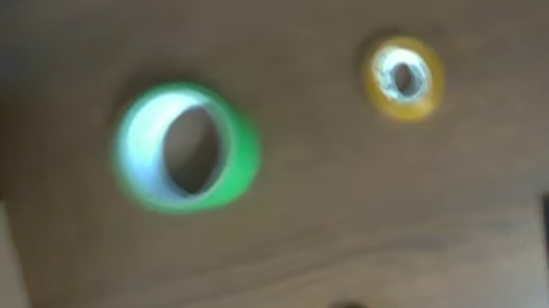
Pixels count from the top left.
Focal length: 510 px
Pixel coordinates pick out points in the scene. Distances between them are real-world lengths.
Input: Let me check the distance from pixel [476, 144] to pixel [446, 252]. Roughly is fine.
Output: approx 3 inches
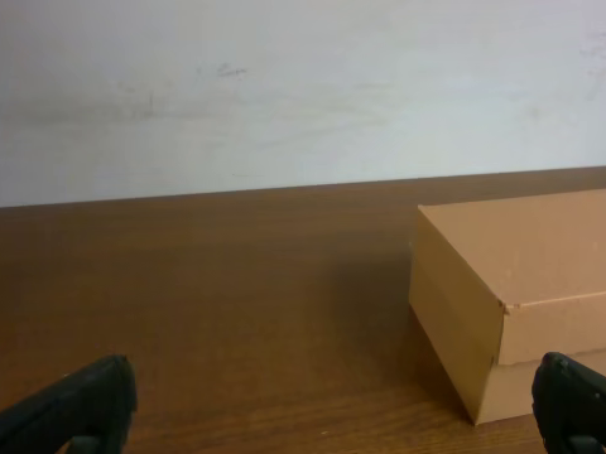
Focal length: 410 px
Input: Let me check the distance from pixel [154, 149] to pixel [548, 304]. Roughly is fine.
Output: approx 21 inches
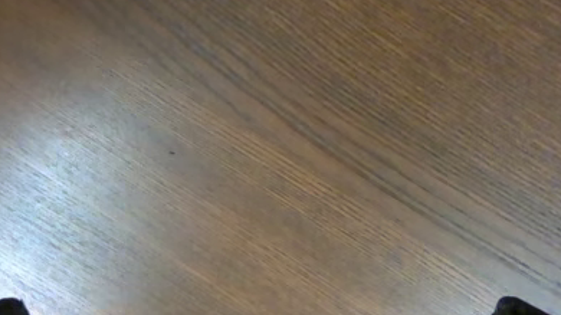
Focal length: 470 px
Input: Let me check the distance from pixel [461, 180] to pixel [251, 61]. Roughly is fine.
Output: approx 4 inches
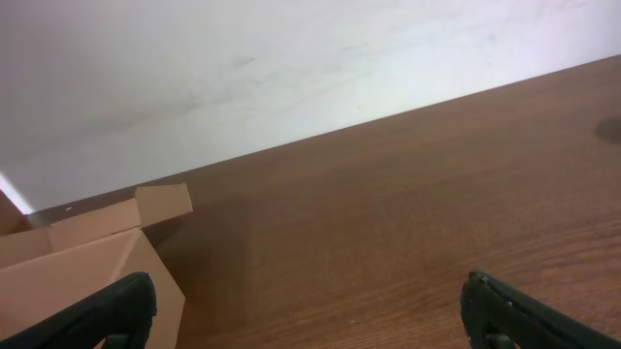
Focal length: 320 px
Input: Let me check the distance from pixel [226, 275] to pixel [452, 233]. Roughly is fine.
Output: approx 10 inches
